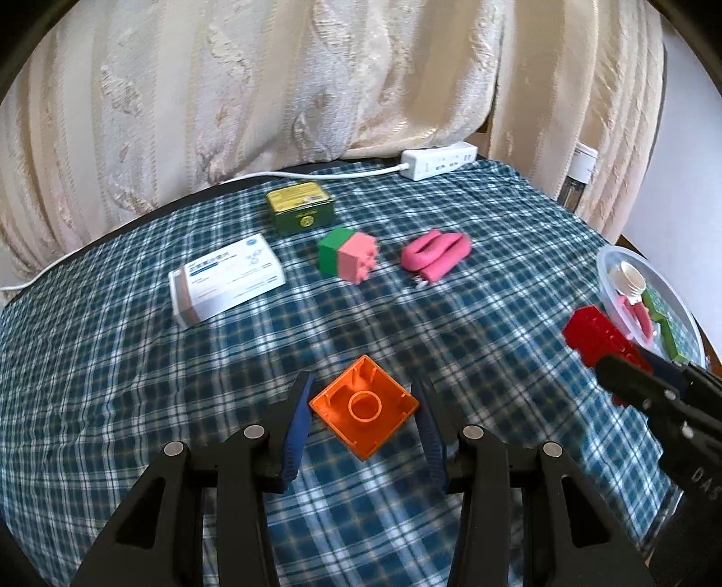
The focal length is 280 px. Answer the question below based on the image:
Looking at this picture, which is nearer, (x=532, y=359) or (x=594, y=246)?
(x=532, y=359)

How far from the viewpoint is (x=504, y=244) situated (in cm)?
28.5

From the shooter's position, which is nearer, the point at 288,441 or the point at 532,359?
the point at 288,441

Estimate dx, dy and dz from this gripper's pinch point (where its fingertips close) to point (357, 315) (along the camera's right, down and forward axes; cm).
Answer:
(-0.4, -2.7, 8.4)

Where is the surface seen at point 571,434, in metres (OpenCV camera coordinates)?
(0.151, 0.092, 0.142)

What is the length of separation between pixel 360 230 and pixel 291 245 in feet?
0.250

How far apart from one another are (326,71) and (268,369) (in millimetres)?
349

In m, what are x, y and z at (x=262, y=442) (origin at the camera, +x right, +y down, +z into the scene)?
(-0.030, 0.041, 0.073)

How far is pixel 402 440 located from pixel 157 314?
0.768 ft

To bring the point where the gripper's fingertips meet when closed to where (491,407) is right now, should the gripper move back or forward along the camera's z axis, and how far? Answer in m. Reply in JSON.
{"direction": "forward", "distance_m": 0.033}

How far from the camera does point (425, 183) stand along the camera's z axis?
39.0 centimetres

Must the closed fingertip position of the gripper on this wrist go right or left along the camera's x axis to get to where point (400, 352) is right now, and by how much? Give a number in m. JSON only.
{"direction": "right", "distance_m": 0.027}

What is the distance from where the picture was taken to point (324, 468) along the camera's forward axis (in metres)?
0.139

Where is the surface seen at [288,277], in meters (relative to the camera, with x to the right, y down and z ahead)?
(-0.066, -0.026, 0.243)

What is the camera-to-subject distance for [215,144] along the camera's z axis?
32.4 cm

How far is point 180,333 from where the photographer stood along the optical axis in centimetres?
19.7

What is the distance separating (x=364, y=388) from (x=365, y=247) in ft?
0.461

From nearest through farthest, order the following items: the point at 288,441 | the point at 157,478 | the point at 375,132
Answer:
the point at 157,478 < the point at 288,441 < the point at 375,132

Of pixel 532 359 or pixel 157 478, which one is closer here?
pixel 157 478

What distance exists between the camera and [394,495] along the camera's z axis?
12.8cm

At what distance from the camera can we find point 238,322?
208 millimetres

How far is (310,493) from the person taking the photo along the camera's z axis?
12.8 centimetres

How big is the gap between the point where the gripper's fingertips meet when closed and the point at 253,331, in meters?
0.110

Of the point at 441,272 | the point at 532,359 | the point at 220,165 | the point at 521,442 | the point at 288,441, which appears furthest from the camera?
the point at 220,165

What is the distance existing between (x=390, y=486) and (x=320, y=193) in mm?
281

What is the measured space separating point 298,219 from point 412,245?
120 mm

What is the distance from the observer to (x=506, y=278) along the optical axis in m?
0.246
